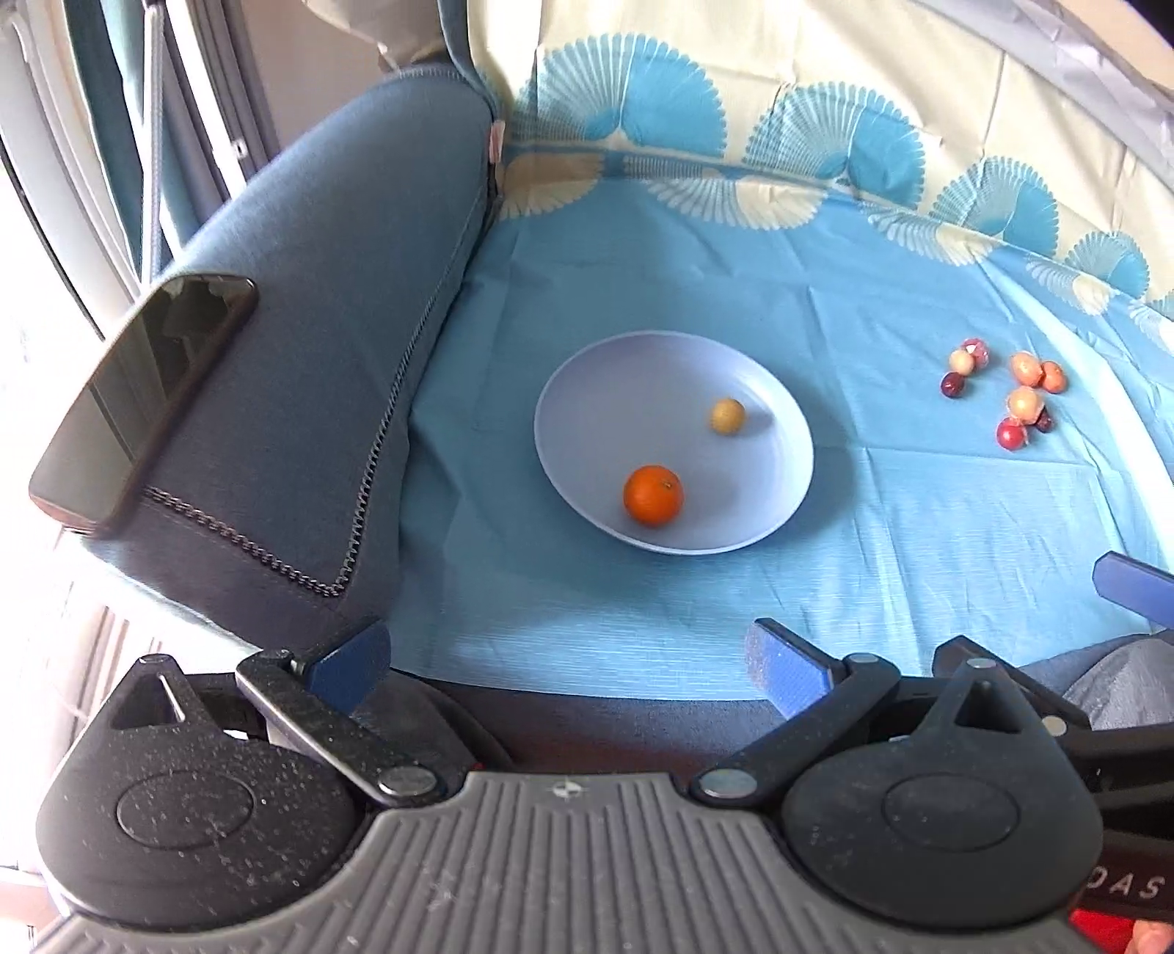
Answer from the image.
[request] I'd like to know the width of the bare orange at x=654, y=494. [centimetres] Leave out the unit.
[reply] 3.8
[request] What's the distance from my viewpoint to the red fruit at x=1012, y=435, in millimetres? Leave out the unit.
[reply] 381
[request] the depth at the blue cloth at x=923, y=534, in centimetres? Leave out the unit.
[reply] 34.8
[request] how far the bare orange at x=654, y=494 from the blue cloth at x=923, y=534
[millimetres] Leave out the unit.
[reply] 216
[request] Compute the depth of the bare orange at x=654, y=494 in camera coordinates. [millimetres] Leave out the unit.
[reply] 335
